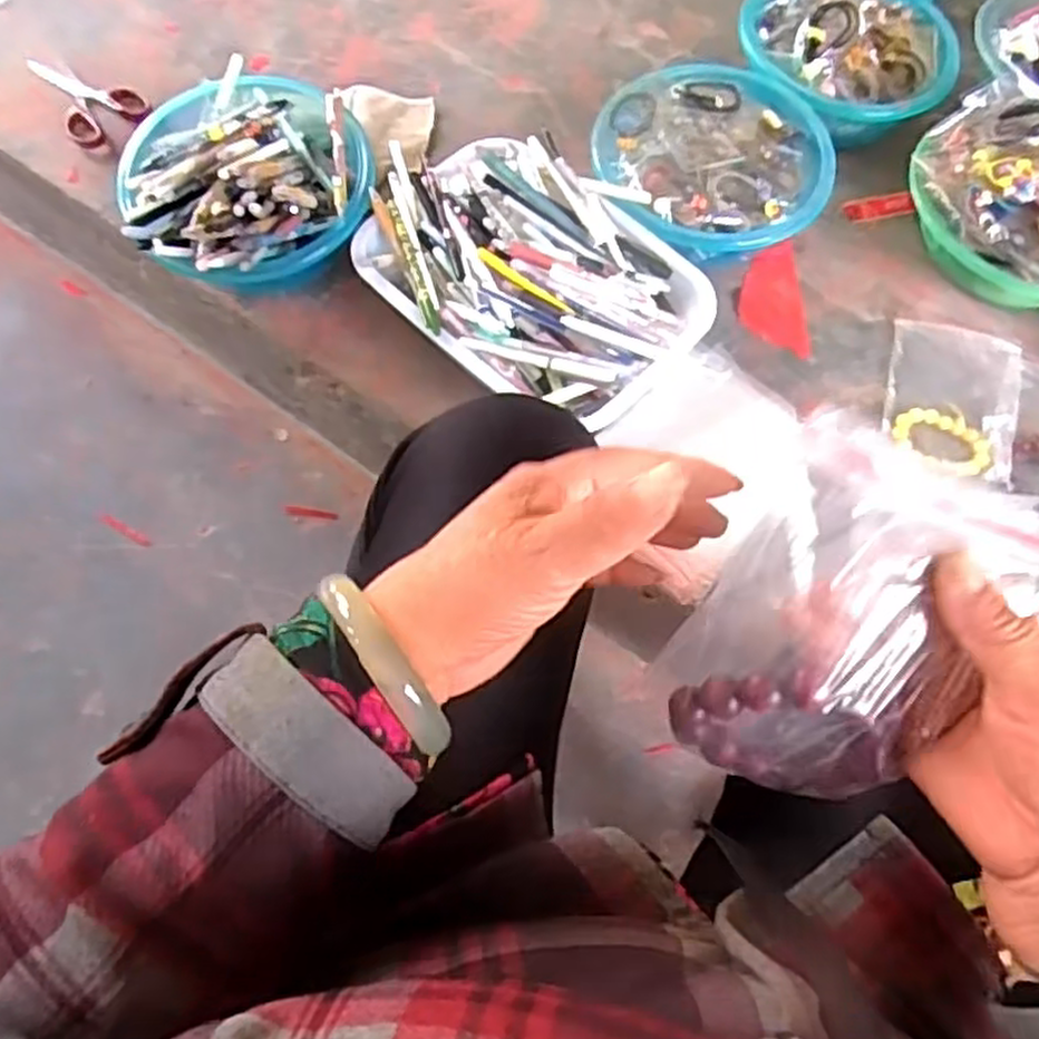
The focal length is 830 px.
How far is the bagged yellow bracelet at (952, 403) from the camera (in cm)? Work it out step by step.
Edge pixels: (966, 328), (949, 469)
Physical span across the line of sight ≈ 12.9 cm
Apparent span = √((966 − 949)² + (469 − 328)²) = 142 px
Depth = focal length × physical span ÷ apparent span = 830 × 12.9 ÷ 142 = 75.4 cm
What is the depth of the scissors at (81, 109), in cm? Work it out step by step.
Edge pixels: (27, 67), (149, 103)
Physical span across the line of sight ≈ 13.3 cm
Apparent span = √((149 − 27)² + (103 − 67)²) = 127 px
Depth = focal length × physical span ÷ apparent span = 830 × 13.3 ÷ 127 = 86.9 cm
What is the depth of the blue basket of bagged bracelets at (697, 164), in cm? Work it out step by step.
Edge pixels: (590, 161), (836, 161)
Physical span across the line of sight ≈ 24.0 cm
Apparent span = 836 − 590 = 246 px
Depth = focal length × physical span ÷ apparent span = 830 × 24.0 ÷ 246 = 81.0 cm
